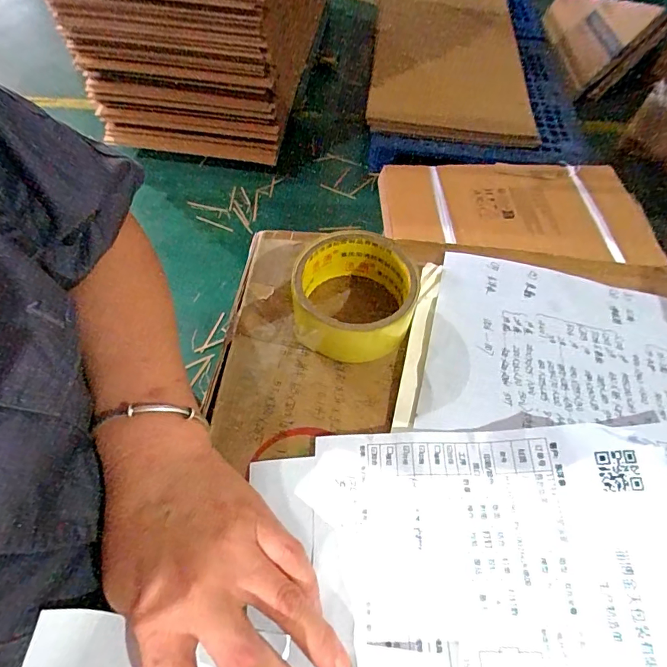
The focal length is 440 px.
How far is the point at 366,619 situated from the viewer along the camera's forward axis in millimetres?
240

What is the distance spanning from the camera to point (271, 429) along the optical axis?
0.296 meters

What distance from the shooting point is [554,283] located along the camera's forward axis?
35.8cm

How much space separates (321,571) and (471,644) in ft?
0.285

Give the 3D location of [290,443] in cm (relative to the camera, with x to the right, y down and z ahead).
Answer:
(-2.9, 7.4, 29.2)

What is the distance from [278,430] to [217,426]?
0.135ft

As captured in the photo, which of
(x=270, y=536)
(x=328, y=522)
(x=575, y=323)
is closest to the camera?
(x=270, y=536)

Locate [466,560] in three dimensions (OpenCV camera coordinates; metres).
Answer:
(0.076, 0.130, 0.252)

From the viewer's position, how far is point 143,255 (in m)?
0.321

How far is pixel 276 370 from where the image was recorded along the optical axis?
31.9 cm

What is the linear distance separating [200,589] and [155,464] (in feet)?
0.233

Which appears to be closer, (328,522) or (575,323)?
(328,522)

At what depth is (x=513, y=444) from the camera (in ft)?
0.903

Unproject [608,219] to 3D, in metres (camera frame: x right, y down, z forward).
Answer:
(0.857, -0.356, 1.366)

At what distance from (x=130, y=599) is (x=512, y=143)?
2.161 metres

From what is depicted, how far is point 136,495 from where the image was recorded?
233 millimetres

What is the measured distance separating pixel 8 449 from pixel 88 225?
0.142 metres

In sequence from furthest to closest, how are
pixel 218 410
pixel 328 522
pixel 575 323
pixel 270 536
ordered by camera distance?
pixel 575 323 > pixel 218 410 > pixel 328 522 > pixel 270 536

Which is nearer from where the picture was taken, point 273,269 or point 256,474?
point 256,474

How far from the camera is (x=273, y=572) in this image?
22.4cm

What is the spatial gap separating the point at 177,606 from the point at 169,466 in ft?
0.233

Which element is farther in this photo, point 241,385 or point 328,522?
point 241,385

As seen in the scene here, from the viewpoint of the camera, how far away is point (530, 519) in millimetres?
258
